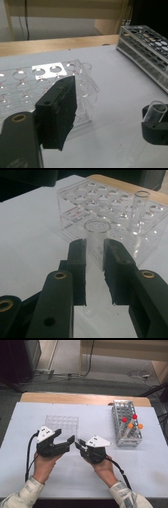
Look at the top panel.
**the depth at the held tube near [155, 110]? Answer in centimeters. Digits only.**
12.9

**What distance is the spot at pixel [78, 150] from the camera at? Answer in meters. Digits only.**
0.219

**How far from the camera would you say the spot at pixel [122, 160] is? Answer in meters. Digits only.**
0.213

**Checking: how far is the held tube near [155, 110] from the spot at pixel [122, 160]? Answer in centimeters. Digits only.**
12.0

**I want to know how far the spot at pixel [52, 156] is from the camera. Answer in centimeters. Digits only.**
21.2

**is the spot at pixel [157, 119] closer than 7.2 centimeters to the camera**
no

